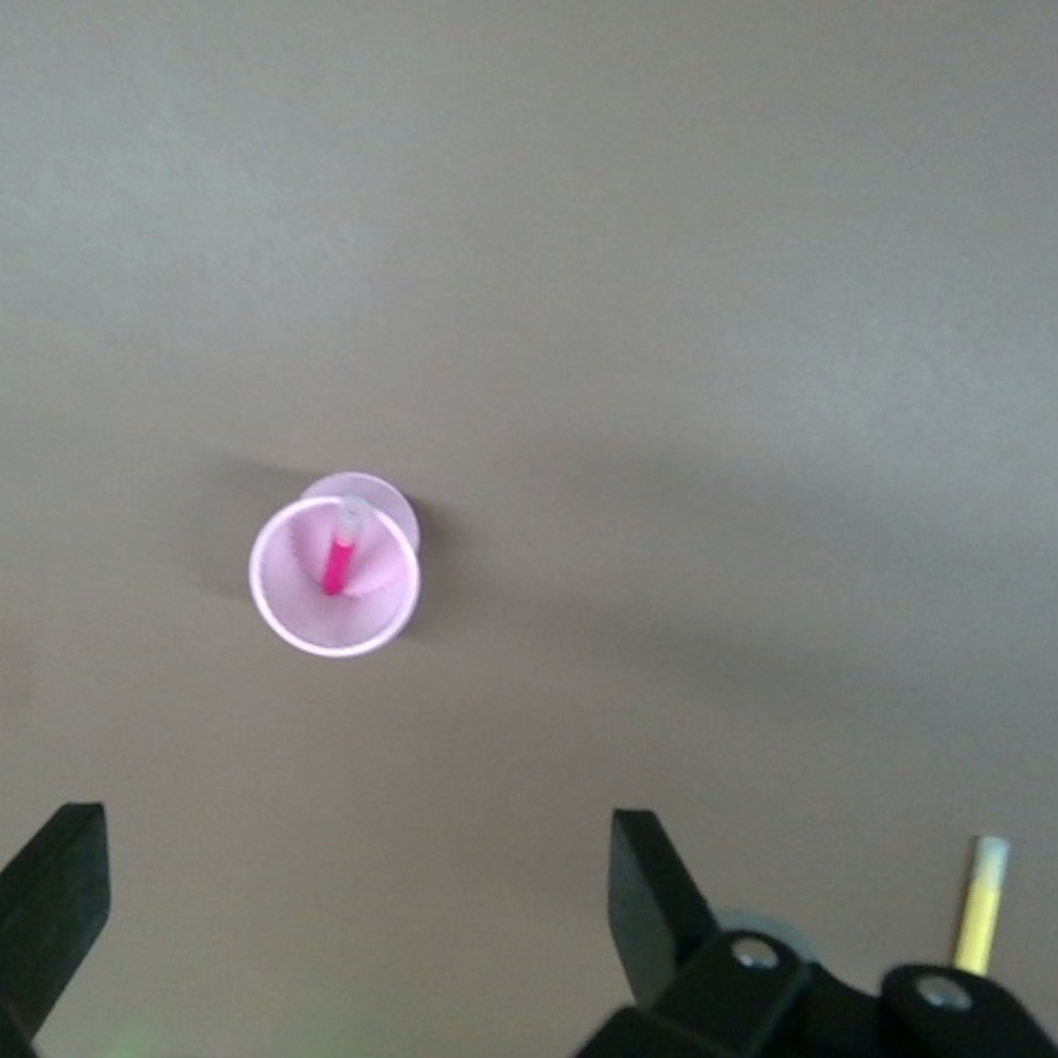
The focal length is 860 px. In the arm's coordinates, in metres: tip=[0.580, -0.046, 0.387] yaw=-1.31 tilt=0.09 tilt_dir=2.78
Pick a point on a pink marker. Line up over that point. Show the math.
Pink marker: at (340, 552)
Where the gripper would land: (431, 534)
Gap right in the picture ≈ -0.048 m
Gap up in the picture ≈ 0.002 m
Picture right, in the arm's axes = (cos(yaw), sin(yaw)) = (cos(-1.31), sin(-1.31)) = (0.258, -0.966)
Picture up, in the arm's axes = (-sin(yaw), cos(yaw)) = (0.966, 0.258)
Move = gap right · picture right + gap up · picture up = -0.048 · (0.258, -0.966) + 0.002 · (0.966, 0.258) = (-0.010, 0.047) m
Target = tip + move = (0.580, -0.046) + (-0.010, 0.047) = (0.570, 0.001) m
Distance to move = √((-0.010)² + 0.047²) = 0.048 m
Lined up to begin with (within 0.02 m)? 0.048 ≥ 0.02, so no
